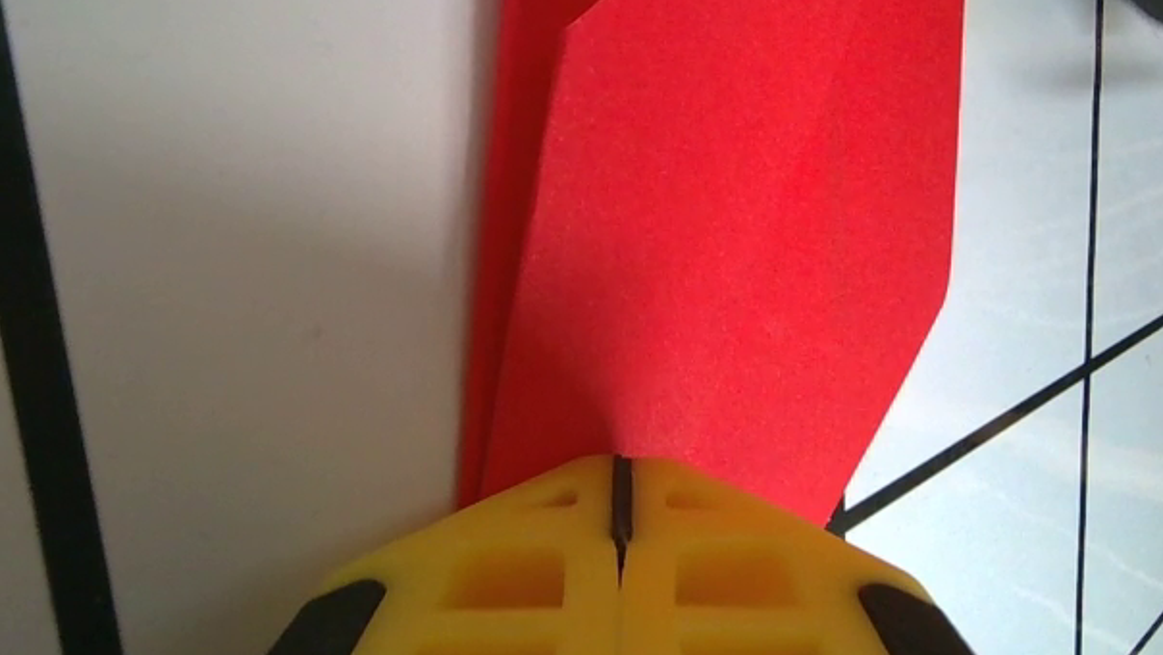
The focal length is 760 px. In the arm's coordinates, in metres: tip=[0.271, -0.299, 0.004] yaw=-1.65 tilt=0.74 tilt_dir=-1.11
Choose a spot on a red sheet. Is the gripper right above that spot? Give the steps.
Red sheet: pixel (721, 178)
Spot straight below the gripper: (606, 489)
Error right in the image ≈ 0.013 m
Error up in the image ≈ 0.039 m
Image right, in the arm's axes = (cos(yaw), sin(yaw)) = (cos(-1.65), sin(-1.65)) = (-0.079, -0.997)
Image up, in the arm's axes = (-sin(yaw), cos(yaw)) = (0.997, -0.079)
Move = error right · image right + error up · image up = 0.013 · (-0.079, -0.997) + 0.039 · (0.997, -0.079) = (0.038, -0.016) m
New position = tip + move = (0.271, -0.299) + (0.038, -0.016) = (0.309, -0.315) m
Length of the move = √(0.038² + (-0.016)²) = 0.041 m
Lined up (within 0.02 m)? 0.041 ≥ 0.02, so no
